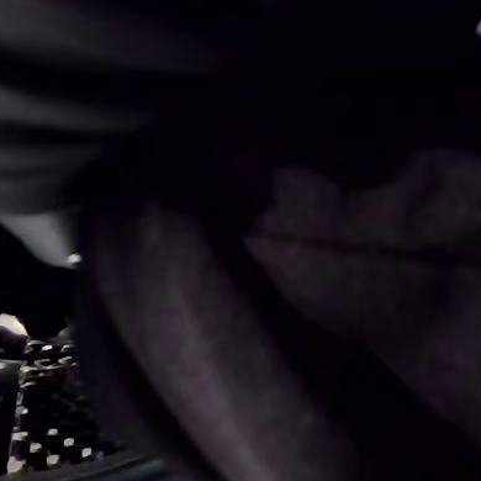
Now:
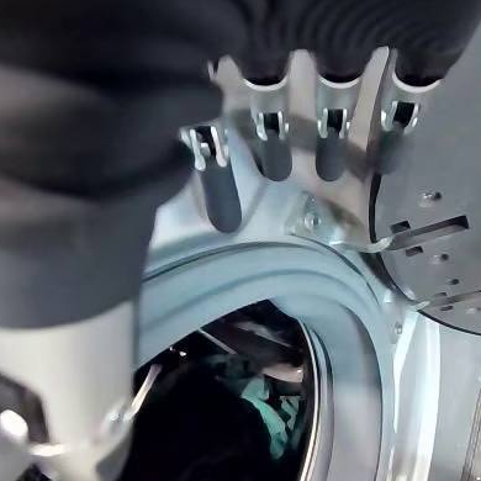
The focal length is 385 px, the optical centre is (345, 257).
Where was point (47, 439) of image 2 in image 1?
out of view
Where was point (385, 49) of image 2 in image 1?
moved
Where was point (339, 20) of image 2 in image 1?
moved
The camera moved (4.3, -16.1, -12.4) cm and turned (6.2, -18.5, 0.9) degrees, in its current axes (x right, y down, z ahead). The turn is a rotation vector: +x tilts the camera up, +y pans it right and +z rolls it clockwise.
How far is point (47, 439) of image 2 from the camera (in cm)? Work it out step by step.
In image 1: out of view, so can't triangulate
Depth ≈ 52.4 cm
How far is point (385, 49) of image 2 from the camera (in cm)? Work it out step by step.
In image 1: it moved, so can't triangulate
Depth ≈ 7.6 cm
